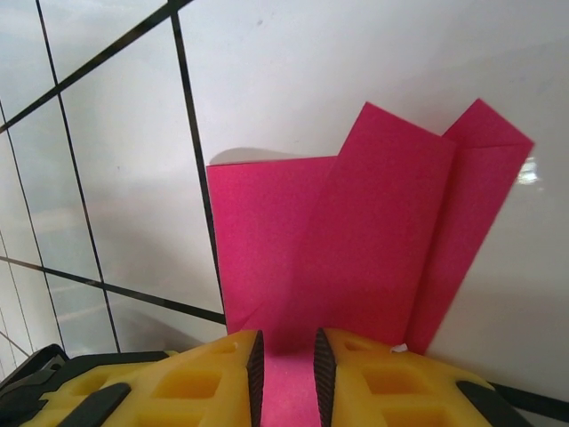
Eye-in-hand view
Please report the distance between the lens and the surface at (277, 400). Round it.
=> Depth: 0.11 m.
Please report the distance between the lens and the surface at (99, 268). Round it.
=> Depth: 0.18 m.
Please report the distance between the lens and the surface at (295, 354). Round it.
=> Depth: 0.10 m.
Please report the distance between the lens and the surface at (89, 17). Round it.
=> Depth: 0.13 m.
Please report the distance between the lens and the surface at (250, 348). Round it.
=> Depth: 0.08 m.
